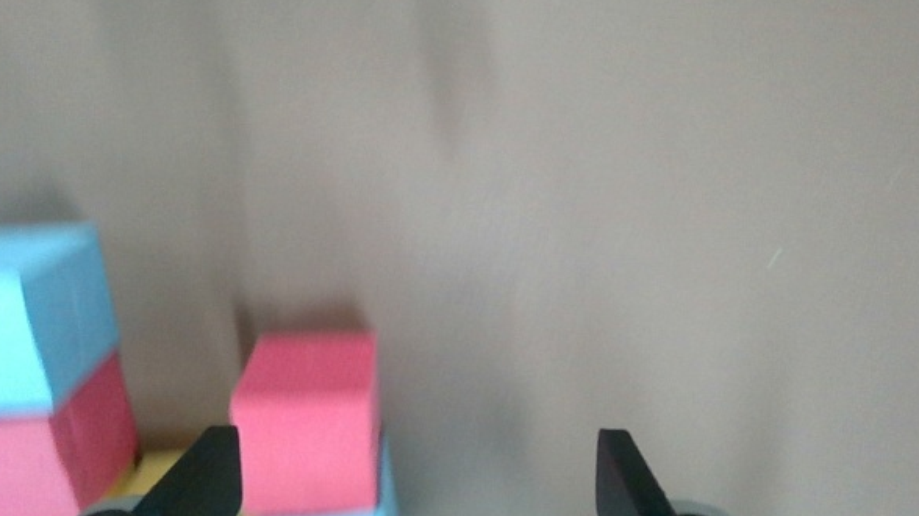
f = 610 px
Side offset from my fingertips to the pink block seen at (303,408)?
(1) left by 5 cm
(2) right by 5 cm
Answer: (1)
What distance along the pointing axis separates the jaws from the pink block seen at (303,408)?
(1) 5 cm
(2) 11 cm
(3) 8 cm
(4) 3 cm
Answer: (3)
